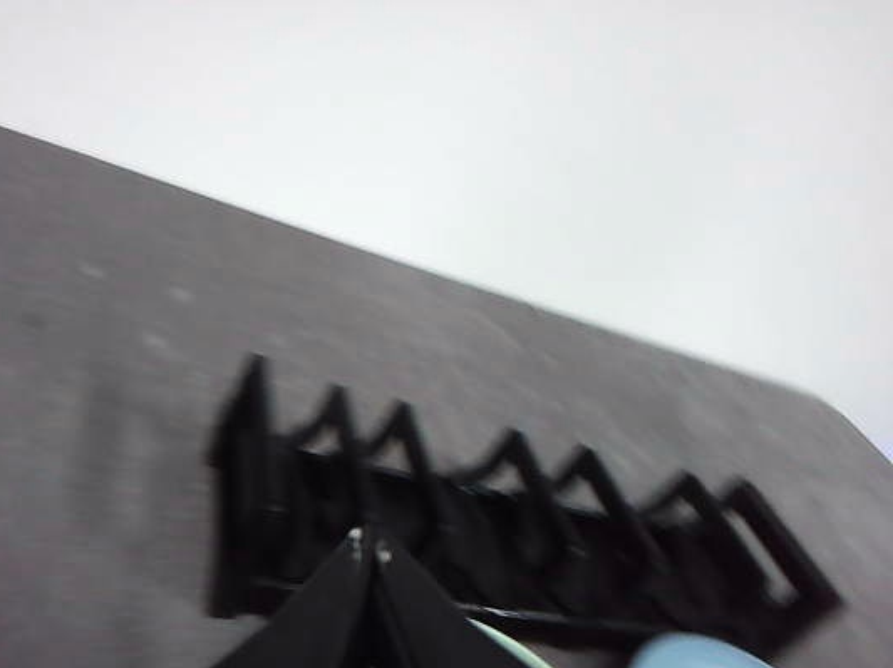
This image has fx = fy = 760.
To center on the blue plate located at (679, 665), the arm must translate right.
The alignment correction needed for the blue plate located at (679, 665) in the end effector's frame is 7 inches right and 10 inches down.
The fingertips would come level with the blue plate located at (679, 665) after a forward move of 11 inches.
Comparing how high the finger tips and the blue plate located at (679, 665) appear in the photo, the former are higher.
